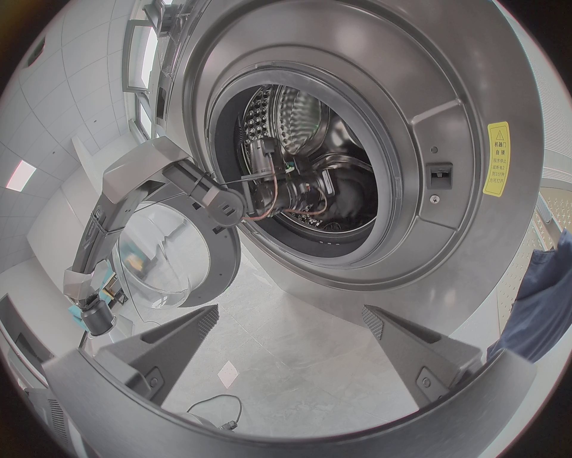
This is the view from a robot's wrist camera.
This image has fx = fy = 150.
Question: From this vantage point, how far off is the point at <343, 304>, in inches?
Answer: Estimated at 14.0 in.

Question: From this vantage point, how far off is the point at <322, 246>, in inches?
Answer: Estimated at 12.2 in.

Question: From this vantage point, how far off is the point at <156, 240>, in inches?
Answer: Estimated at 11.4 in.

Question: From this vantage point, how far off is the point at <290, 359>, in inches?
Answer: Estimated at 16.1 in.

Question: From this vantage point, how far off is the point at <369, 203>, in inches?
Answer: Estimated at 9.5 in.

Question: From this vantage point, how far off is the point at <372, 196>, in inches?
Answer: Estimated at 9.4 in.

